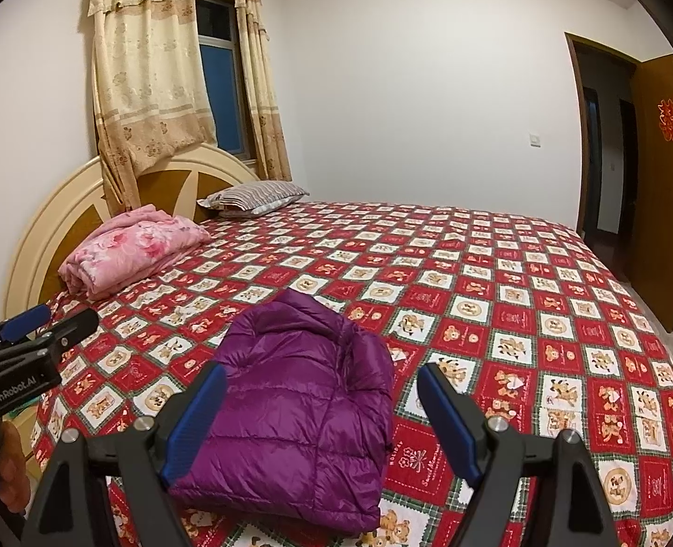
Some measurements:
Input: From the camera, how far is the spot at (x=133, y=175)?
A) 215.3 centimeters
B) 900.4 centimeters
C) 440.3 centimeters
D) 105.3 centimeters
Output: D
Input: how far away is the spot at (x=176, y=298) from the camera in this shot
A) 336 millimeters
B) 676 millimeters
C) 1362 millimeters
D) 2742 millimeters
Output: B
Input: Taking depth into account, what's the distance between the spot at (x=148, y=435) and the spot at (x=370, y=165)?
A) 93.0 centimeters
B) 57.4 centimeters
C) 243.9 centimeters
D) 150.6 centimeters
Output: C
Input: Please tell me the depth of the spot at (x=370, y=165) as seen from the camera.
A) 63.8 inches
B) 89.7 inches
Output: B
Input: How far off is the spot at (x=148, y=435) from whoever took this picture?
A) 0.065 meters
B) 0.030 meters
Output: A
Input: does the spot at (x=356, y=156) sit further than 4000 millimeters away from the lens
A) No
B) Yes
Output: A
